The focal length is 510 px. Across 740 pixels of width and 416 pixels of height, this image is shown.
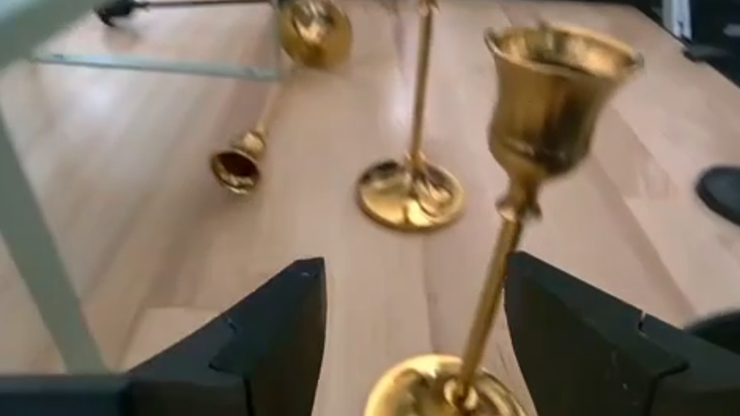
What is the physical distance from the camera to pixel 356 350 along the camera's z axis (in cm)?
23.7

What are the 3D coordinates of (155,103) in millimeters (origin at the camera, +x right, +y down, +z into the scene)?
(-168, -82, 395)

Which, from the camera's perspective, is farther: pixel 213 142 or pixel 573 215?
pixel 213 142

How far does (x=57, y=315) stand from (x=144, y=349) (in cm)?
7.5

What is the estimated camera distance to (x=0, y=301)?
0.799ft

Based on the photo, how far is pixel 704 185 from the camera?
1.130 feet

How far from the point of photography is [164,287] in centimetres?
25.8

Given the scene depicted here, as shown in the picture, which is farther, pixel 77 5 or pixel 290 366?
pixel 77 5

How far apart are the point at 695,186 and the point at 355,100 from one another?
0.260m

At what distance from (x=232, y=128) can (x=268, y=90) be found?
6.4cm

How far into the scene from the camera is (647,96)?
0.459m

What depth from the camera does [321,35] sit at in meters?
0.430

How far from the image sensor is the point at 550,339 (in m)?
0.084

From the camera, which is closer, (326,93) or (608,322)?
(608,322)

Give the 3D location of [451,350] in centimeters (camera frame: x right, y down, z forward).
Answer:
(3.8, 6.6, 24.0)

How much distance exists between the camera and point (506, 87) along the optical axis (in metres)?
0.100

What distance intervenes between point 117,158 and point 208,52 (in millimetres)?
176

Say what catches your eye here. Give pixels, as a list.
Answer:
- gold candle stick holder [501, 240]
